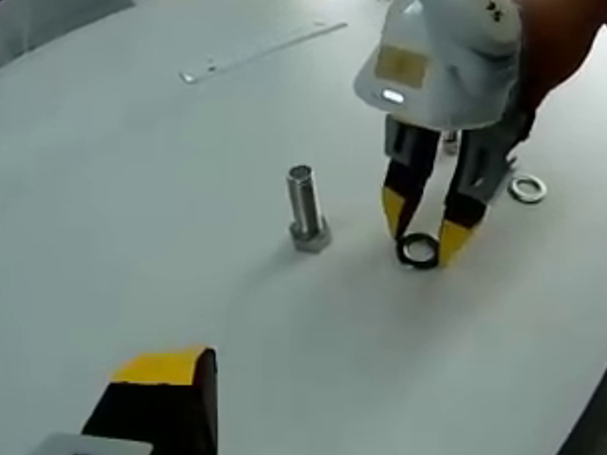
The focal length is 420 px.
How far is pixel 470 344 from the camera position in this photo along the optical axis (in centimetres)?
24.6

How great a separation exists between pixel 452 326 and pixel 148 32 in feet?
2.60

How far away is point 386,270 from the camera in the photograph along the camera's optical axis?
0.972 feet

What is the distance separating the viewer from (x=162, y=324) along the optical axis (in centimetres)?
28.7

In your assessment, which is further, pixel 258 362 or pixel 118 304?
pixel 118 304

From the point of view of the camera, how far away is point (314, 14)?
0.71 meters

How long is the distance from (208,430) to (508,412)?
0.19 meters

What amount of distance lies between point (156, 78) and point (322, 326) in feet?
1.57

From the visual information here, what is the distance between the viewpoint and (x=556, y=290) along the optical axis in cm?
25.8

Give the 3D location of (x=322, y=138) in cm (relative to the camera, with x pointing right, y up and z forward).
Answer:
(1.8, 8.9, 42.1)

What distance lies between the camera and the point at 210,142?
440 millimetres

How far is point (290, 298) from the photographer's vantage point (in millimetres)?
291

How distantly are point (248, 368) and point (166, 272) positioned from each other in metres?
0.11

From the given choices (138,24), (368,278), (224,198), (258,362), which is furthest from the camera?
(138,24)

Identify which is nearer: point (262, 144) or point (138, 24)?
point (262, 144)

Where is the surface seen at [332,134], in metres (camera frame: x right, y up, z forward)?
(0.029, 0.094, 0.423)

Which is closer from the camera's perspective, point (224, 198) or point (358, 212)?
point (358, 212)

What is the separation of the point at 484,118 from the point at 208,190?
0.878 feet

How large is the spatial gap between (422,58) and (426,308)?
16.9 cm

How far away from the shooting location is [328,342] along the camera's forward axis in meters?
0.26

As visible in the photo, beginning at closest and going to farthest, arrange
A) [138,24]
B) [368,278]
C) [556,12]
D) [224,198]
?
1. [556,12]
2. [368,278]
3. [224,198]
4. [138,24]

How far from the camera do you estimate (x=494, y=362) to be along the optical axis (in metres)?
0.23

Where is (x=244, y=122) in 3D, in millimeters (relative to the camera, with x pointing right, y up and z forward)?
(-68, 114, 460)
